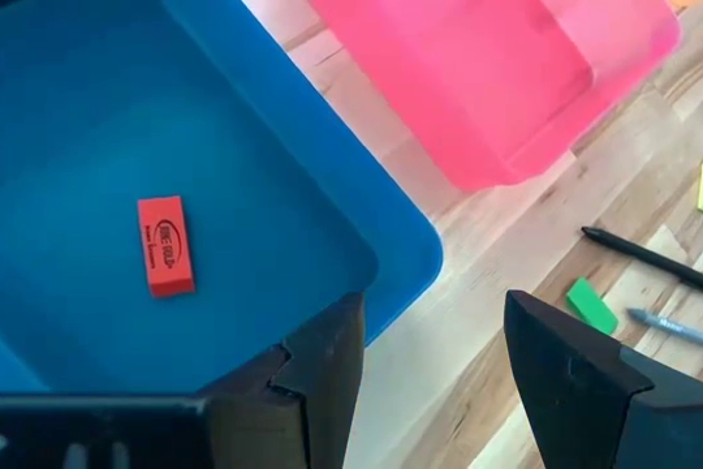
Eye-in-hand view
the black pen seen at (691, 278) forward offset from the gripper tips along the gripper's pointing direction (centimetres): 20.7
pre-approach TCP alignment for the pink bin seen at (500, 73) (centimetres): right: 6.1 / up: 6.4
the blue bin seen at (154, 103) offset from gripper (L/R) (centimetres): left: 14.9
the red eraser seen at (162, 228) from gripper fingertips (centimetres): 17.3
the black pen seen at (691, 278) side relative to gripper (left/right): right
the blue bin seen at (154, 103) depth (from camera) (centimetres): 23.2
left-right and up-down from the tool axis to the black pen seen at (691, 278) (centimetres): right: 21.9 / down: 8.8
